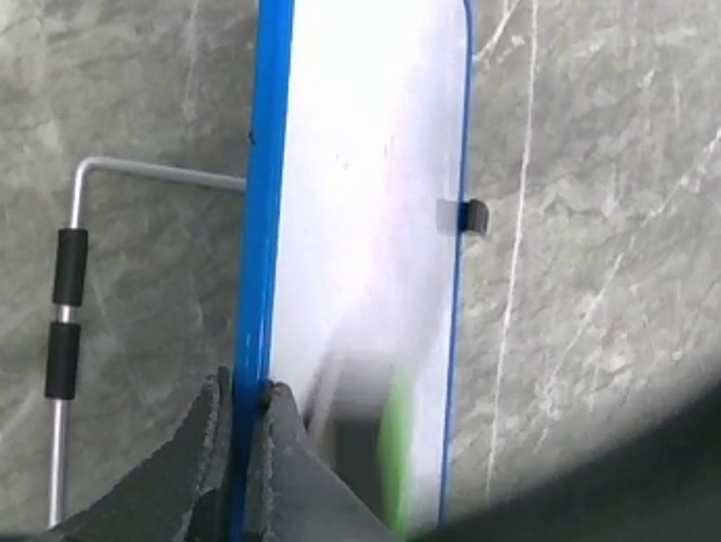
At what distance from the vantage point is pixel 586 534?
0.502 feet

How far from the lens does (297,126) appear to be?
6.12 inches

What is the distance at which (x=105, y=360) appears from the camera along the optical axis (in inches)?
11.16

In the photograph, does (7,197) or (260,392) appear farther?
(7,197)

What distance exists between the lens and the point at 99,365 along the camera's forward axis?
0.282m

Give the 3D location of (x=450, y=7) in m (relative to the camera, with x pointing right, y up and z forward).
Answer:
(0.033, 0.098, 0.311)

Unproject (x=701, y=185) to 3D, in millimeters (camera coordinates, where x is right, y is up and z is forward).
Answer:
(202, 51, 508)

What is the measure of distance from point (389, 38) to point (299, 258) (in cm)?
9.0

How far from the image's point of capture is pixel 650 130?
0.475 meters

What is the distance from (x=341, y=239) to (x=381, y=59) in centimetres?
5.5

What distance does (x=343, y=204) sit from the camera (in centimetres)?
18.9

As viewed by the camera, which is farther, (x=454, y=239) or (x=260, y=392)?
(x=454, y=239)

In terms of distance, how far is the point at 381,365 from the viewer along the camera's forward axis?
0.231 metres

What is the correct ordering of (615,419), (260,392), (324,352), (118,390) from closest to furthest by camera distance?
(260,392) < (324,352) < (118,390) < (615,419)

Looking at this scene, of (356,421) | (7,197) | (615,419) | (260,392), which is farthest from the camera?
(615,419)

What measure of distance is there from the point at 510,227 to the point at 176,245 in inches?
7.03

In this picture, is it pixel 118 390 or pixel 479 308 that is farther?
pixel 479 308

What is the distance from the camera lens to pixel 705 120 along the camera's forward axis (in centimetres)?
50.8

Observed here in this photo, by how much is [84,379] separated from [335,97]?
157 millimetres

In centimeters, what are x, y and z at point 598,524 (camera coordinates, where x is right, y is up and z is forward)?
(4.3, -4.6, 15.2)

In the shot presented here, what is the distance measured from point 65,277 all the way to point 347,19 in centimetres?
14.1

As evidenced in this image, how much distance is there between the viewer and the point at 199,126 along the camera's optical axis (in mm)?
304

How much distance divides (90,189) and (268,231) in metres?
0.157
